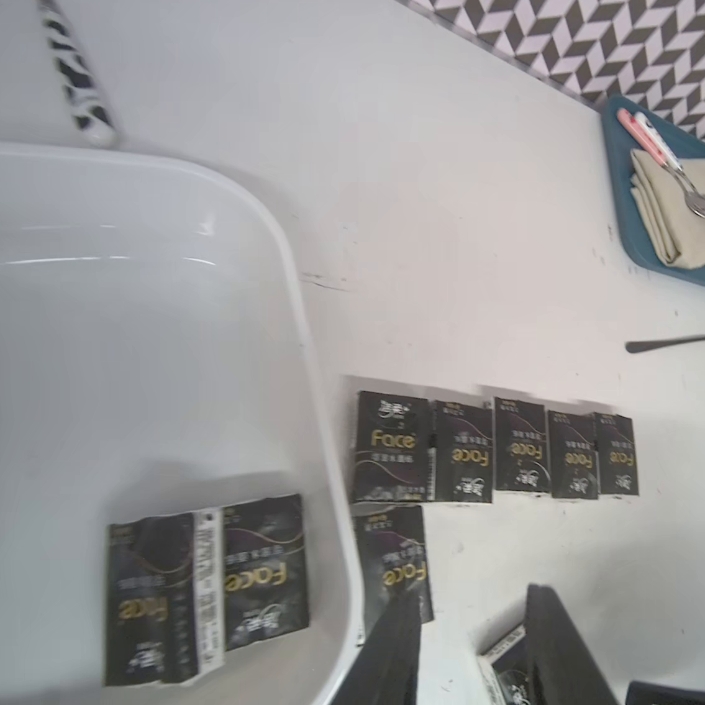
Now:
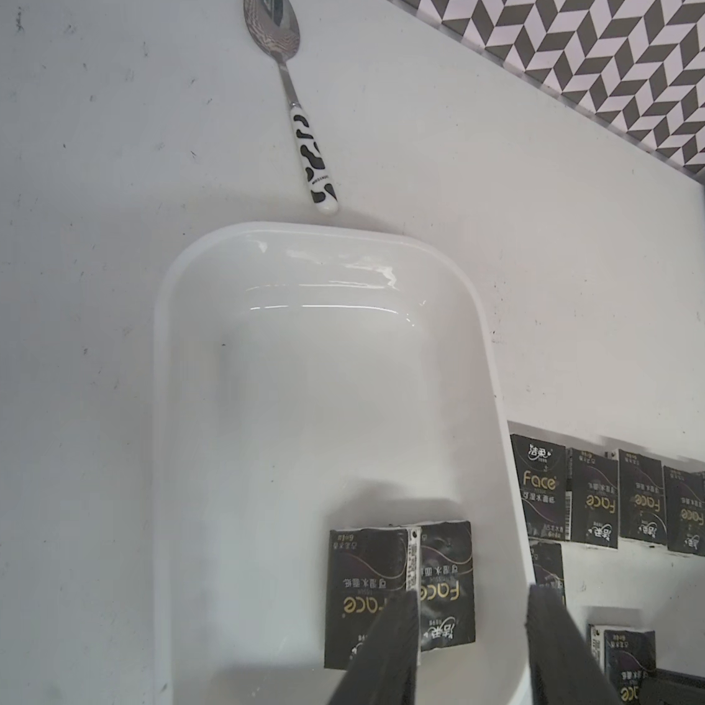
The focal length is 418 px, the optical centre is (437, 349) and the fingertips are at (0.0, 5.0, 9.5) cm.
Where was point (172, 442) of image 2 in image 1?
out of view
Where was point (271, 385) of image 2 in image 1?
[21, 358]
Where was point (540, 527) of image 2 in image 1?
[394, 490]
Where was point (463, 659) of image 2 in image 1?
[295, 651]
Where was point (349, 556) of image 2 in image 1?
[124, 552]
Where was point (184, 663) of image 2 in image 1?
out of view
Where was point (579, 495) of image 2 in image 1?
[444, 451]
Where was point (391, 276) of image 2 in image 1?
[175, 213]
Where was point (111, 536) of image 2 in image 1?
out of view
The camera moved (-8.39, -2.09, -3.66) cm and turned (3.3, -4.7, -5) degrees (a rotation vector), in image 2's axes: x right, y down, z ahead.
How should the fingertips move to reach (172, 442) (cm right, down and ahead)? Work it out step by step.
In image 1: out of view, so can't triangulate
Estimated depth ~ 17.8 cm
Right of the camera ~ -11.4 cm
Down from the camera ~ 3.7 cm
Offset = (right, down, depth) - fingertips = (-11.4, 3.7, 17.8) - (0.0, 5.0, 9.5) = (-11.4, -1.3, 8.3) cm
Between the fingers? no
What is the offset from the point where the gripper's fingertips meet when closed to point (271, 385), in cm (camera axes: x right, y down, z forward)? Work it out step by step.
In image 1: (21, 358)
Lens distortion: small
Without the rotation = (21, 358) rotated by (-3.3, 4.7, 5) degrees = (84, 348)
Parallax in x = 84 - 271 = -187 px
Pixels from centre = 84 - 437 = -353 px
Depth = (focal length * move right - pixels from centre * move ahead) / parallax = (418 * (-8.39) - (-353) * (-3.66)) / (-187) = (-3507.02 - 1291.98) / (-187) = -4799 / (-187) = 25.7 cm
Right of the camera = (x - centre x) * depth / focal length = (271 - 437) * 25.7 / 418 = -10.2 cm
Down from the camera = (y - centre y) * depth / focal length = (385 - 349) * 25.7 / 418 = 2.2 cm
Offset = (right, down, depth) - fingertips = (-10.2, 2.2, 25.7) - (0.0, 5.0, 9.5) = (-10.2, -2.8, 16.2) cm
Between the fingers? no
